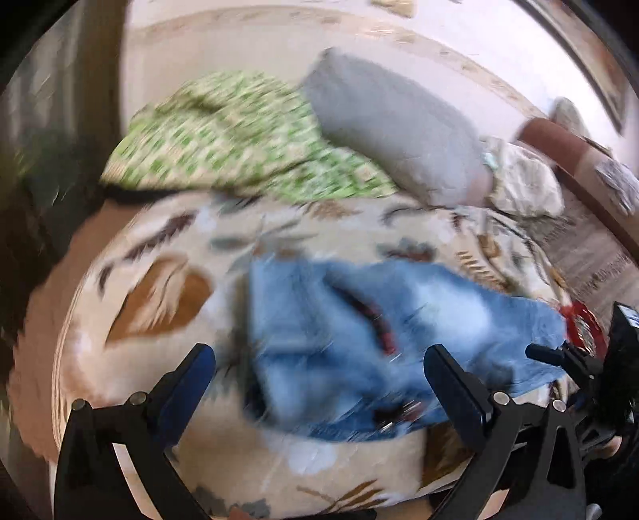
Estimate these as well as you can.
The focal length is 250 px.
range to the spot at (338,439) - 0.181 m
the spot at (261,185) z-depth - 0.471 m
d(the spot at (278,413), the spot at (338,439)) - 0.062 m
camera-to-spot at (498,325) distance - 0.288 m
